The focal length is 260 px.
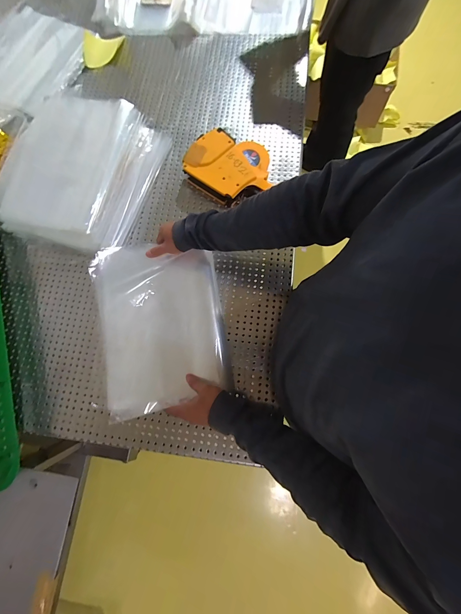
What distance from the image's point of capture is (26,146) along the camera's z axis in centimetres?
52.0

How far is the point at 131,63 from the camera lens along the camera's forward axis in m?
0.668

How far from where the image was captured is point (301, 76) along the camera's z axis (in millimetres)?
646

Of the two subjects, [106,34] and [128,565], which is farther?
[128,565]

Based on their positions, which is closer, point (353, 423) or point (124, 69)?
point (353, 423)

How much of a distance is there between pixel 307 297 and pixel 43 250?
1.854 ft

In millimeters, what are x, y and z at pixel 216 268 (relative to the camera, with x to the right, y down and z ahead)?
(-31, -85, 567)

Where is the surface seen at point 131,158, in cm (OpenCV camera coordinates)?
(-21.0, -31.5, 53.6)

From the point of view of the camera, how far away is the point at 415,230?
0.208 metres

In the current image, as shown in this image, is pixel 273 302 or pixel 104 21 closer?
pixel 273 302

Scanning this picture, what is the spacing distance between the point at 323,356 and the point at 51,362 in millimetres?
526

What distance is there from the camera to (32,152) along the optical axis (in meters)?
0.517

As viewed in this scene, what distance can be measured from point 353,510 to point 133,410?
14.48 inches

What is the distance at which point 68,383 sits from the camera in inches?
20.68

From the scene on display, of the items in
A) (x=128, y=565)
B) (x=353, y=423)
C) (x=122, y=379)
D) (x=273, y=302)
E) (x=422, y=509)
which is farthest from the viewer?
(x=128, y=565)

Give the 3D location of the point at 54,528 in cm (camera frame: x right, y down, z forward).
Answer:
(-41.5, 51.8, 63.4)

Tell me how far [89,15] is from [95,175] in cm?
57.8

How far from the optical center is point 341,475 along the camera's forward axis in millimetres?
353

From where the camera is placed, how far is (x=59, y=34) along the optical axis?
0.670 m

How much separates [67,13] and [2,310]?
81.4 centimetres

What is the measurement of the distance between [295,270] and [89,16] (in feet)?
3.021

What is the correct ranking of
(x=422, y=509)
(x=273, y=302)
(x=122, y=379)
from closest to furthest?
(x=422, y=509)
(x=122, y=379)
(x=273, y=302)

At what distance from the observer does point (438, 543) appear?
18.9 cm
